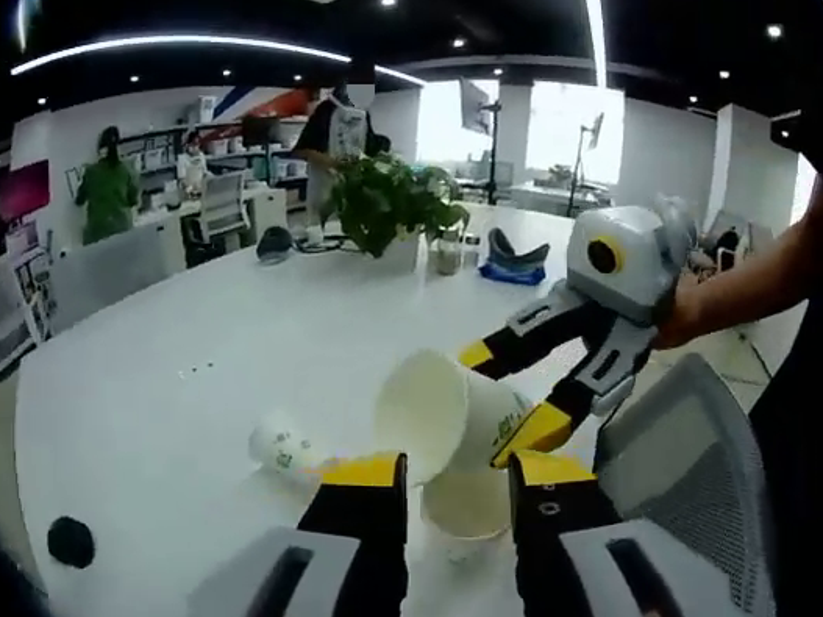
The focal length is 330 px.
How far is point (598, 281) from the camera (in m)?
0.211
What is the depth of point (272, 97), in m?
4.503
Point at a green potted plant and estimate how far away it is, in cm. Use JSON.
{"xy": [383, 200], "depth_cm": 76.3}
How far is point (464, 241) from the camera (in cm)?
93.3
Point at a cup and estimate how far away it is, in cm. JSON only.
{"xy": [442, 414], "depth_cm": 15.5}
